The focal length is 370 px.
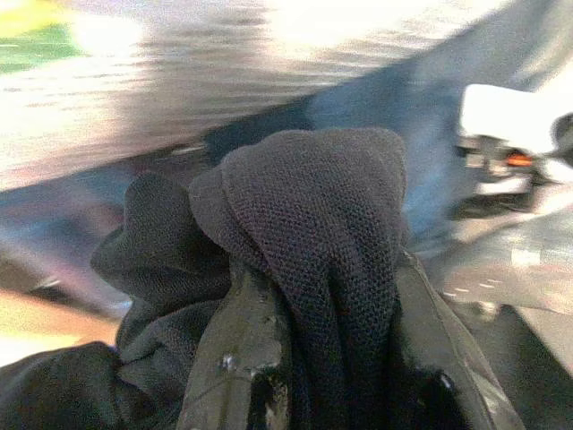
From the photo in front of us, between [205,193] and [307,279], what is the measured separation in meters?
0.032

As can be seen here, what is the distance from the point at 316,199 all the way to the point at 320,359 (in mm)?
28

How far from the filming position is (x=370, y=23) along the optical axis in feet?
0.572

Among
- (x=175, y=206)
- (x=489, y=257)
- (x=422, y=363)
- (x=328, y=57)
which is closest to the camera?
(x=422, y=363)

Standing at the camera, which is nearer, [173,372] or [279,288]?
[279,288]

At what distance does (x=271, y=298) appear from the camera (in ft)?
0.209

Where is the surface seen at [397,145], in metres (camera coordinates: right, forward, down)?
(0.030, 0.100, -0.019)

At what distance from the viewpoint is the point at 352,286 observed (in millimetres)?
62

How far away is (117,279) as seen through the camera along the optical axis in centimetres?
11.3

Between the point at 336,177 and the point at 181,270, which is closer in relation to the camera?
the point at 336,177

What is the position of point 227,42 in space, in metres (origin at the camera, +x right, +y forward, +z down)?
(-0.025, 0.148, -0.070)

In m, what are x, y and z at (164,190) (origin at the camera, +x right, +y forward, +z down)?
(-0.037, 0.106, -0.007)

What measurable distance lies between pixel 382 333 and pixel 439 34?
0.199 metres

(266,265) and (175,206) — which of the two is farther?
(175,206)

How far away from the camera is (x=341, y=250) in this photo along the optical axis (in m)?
0.062

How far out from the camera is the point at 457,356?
5.7 centimetres

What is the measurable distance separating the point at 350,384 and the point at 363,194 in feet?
0.113

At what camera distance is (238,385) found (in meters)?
0.055

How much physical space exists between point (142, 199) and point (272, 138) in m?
0.046

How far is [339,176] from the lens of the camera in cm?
6.9

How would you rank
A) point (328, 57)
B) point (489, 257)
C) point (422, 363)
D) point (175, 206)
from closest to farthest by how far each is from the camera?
1. point (422, 363)
2. point (175, 206)
3. point (328, 57)
4. point (489, 257)

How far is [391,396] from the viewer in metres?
0.063

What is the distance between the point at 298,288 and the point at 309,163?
0.080 ft
